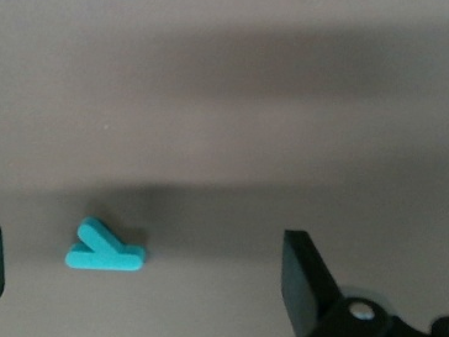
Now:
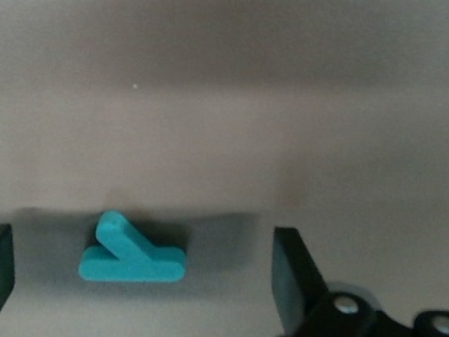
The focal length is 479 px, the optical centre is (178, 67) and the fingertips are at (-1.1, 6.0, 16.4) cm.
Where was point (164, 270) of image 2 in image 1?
[127, 261]
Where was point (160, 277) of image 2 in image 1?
[124, 266]
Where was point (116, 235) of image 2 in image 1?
[93, 234]
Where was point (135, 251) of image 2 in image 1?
[106, 246]
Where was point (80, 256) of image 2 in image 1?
[69, 247]
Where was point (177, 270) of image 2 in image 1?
[137, 262]
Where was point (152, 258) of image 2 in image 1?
[118, 252]
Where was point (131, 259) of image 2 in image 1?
[103, 252]
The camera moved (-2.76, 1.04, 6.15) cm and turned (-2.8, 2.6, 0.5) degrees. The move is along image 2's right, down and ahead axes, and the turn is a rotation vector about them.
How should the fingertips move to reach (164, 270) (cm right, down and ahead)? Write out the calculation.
In image 1: (127, 261)
Lens distortion: small
With the camera's turn undone = (127, 261) rotated by (2.8, -2.6, -0.5) degrees = (108, 236)
Disparity in x = 108 − 164 = -56 px
Pixels from centre = 108 − 178 = -70 px
Depth = (focal length × move right − pixels from centre × move ahead) / disparity = (479 × (-2.76) − (-70) × 6.15) / (-56) = (-1322.04 − (-430.5)) / (-56) = -891.54 / (-56) = 15.9 cm
Right of the camera = (x − centre x) × depth / focal length = (164 − 178) × 15.9 / 479 = -0.5 cm
Down from the camera = (y − centre y) × depth / focal length = (270 − 67) × 15.9 / 479 = 6.7 cm
Offset = (right, down, depth) − fingertips = (-0.5, 6.7, 15.9) − (-1.1, 6.0, 16.4) = (0.6, 0.7, -0.5) cm
Would closing now pinch that exact spot? yes
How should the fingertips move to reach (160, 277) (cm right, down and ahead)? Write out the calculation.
In image 1: (124, 266)
Lens distortion: small
With the camera's turn undone = (124, 266) rotated by (2.8, -2.6, -0.5) degrees = (105, 241)
Disparity in x = 105 − 160 = -55 px
Pixels from centre = 105 − 178 = -73 px
Depth = (focal length × move right − pixels from centre × move ahead) / disparity = (479 × (-2.76) − (-73) × 6.15) / (-55) = (-1322.04 − (-448.95)) / (-55) = -873.09 / (-55) = 15.9 cm
Right of the camera = (x − centre x) × depth / focal length = (160 − 178) × 15.9 / 479 = -0.6 cm
Down from the camera = (y − centre y) × depth / focal length = (277 − 67) × 15.9 / 479 = 7.0 cm
Offset = (right, down, depth) − fingertips = (-0.6, 7.0, 15.9) − (-1.1, 6.0, 16.4) = (0.5, 1.0, -0.5) cm
Would closing now pinch that exact spot? yes
